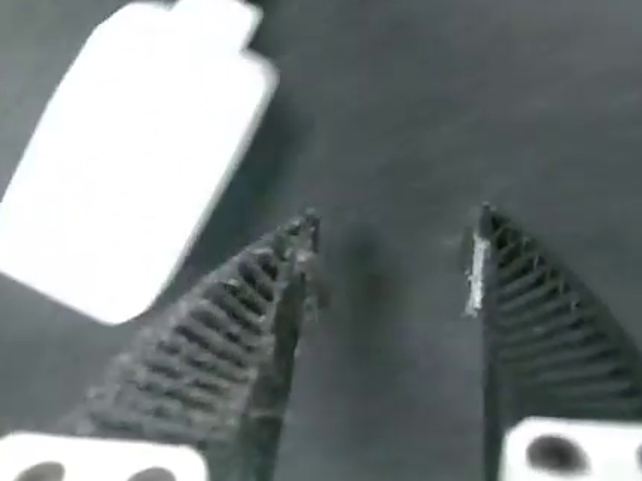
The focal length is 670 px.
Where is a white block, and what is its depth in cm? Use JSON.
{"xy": [127, 163], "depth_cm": 11.8}
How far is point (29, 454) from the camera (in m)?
0.065
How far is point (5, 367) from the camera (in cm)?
15.0
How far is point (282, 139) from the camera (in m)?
0.135
